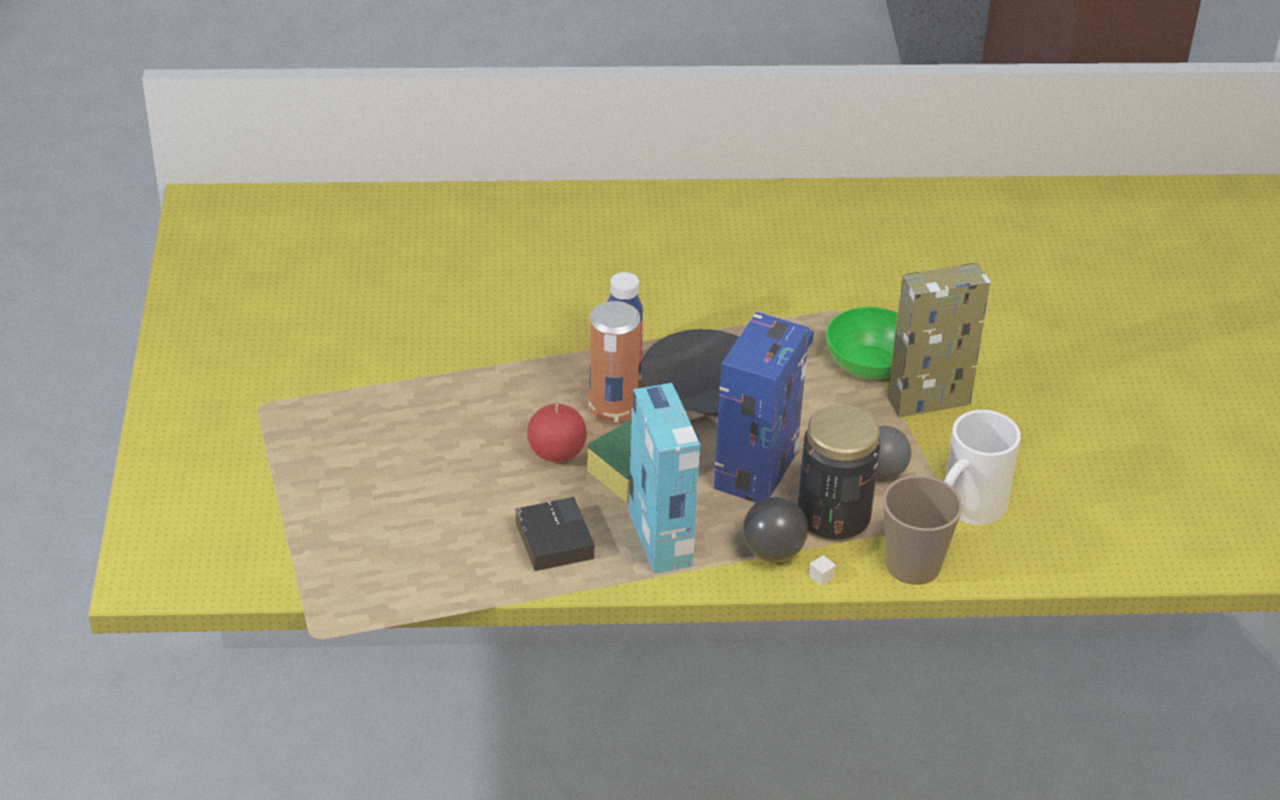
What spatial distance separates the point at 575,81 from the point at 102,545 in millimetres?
810

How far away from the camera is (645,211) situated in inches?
109.31

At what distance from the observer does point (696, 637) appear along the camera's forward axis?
3.385 meters

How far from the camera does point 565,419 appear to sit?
240.5 centimetres

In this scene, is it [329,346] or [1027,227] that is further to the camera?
[1027,227]

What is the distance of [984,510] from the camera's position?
2.370 meters

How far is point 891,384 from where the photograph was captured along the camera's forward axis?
8.228 feet

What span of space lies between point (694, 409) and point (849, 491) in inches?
9.65

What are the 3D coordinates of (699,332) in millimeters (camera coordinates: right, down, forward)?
(67, -76, 2582)

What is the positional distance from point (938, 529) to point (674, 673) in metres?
1.147

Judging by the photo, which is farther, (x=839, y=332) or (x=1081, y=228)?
(x=1081, y=228)

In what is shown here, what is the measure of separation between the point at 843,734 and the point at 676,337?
910 millimetres

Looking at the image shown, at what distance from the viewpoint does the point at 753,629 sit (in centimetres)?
338.0

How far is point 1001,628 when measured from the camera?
3405 mm

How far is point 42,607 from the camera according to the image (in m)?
3.404

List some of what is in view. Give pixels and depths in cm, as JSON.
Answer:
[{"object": "cup", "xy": [919, 527], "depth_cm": 233.9}, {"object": "box", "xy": [554, 533], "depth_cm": 232.7}]

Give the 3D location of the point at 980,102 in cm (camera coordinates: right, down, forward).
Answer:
(41.3, -36.1, 277.4)

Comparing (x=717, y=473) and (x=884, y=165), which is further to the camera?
(x=884, y=165)
